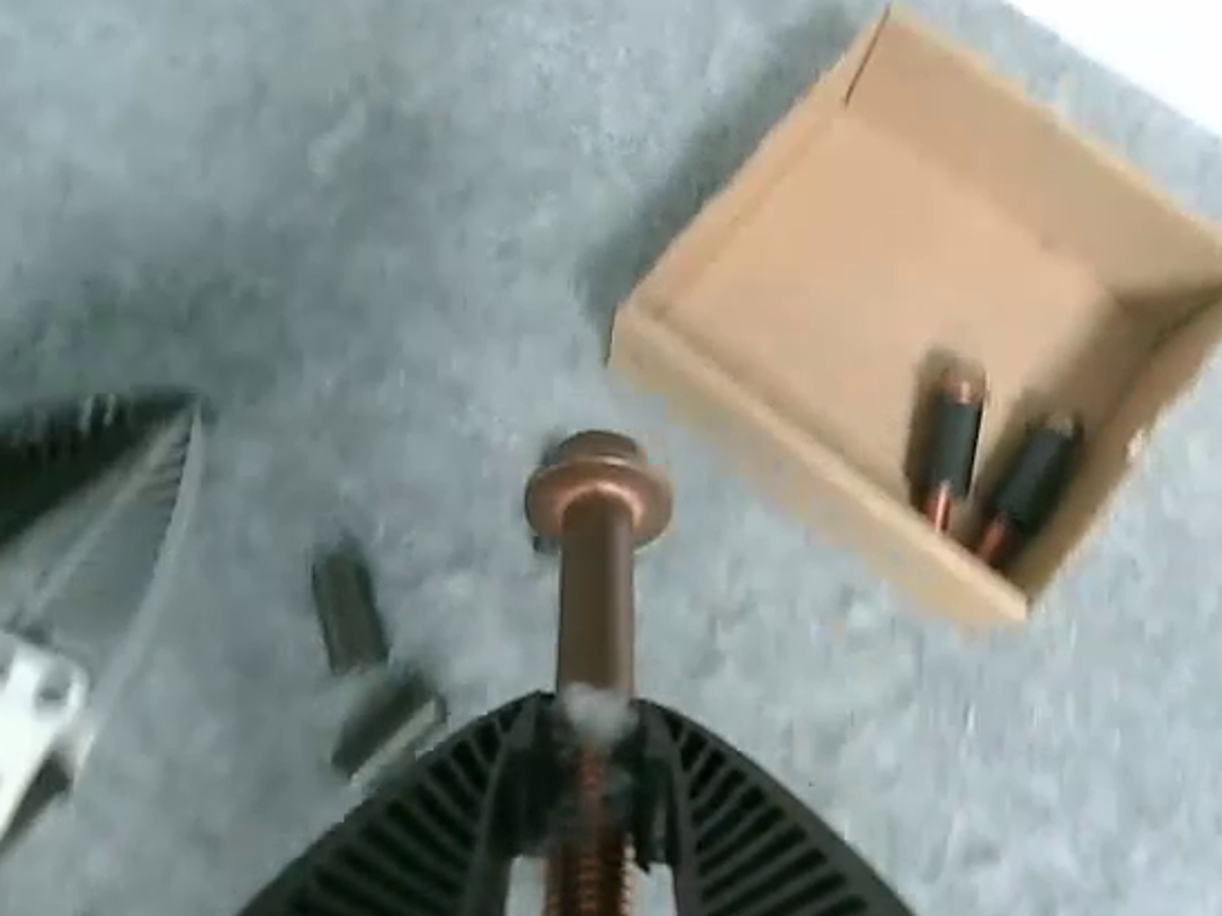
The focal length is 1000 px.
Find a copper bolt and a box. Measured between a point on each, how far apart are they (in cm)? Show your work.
Copper bolt: pixel (597, 497), depth ≈ 15.8 cm
Box: pixel (921, 213), depth ≈ 36.8 cm
Gap across the image ≈ 15.4 cm
Depth gap = 36.8 - 15.8 = 21.0 cm
Straight-line distance = √(gap across the image² + depth gap²) = √(15.4² + 21.0²) = 26.0 cm
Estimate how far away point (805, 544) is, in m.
0.34
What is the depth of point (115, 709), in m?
0.31
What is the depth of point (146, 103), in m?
0.35
